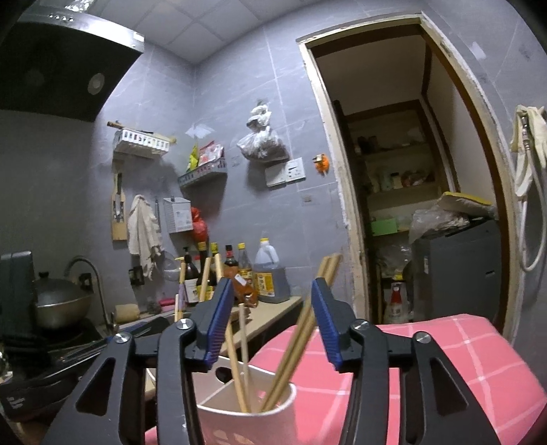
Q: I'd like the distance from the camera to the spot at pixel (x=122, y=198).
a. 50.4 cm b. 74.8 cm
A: b
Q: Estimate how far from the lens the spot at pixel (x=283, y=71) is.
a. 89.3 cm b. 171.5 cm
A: a
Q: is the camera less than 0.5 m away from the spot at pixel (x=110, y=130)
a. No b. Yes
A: a
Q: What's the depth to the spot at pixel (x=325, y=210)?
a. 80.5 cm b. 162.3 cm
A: a
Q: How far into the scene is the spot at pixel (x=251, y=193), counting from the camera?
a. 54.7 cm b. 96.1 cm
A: b
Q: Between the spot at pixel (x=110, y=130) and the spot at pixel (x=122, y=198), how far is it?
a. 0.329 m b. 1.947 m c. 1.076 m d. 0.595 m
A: a
